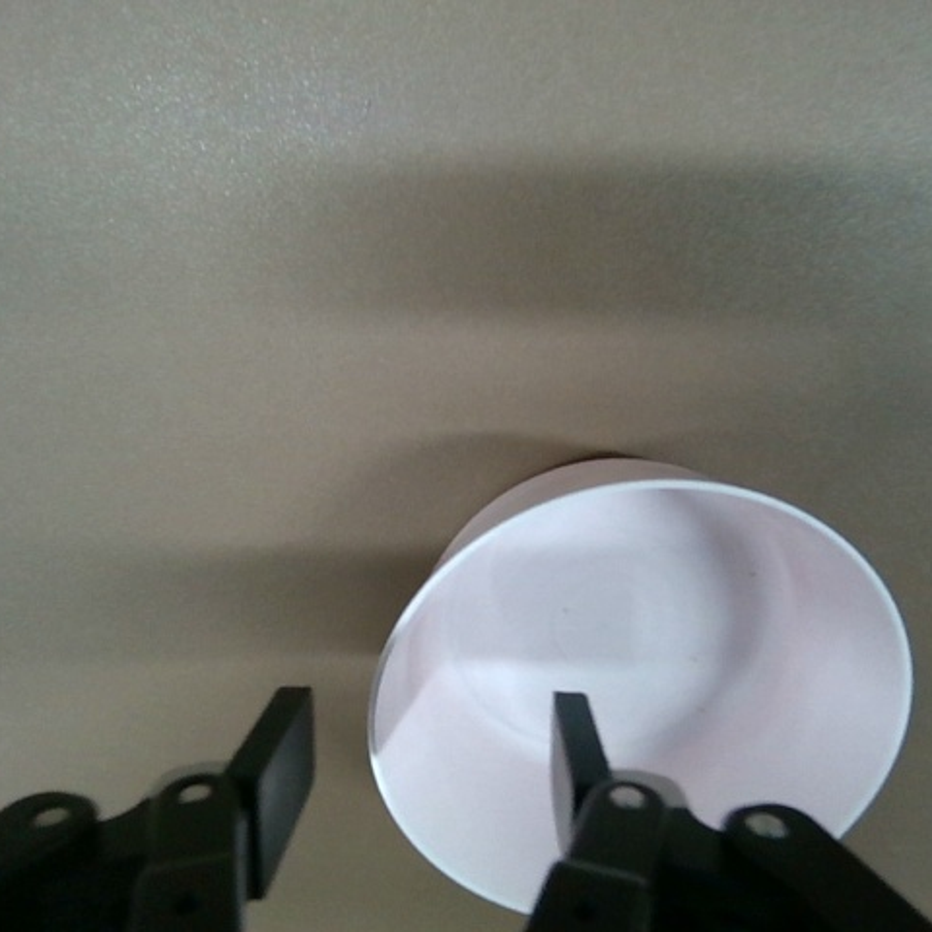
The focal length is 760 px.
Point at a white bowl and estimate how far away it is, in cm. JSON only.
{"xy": [732, 641], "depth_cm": 20.6}
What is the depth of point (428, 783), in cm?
18.2
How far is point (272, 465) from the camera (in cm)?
18.8
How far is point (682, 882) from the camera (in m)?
0.104
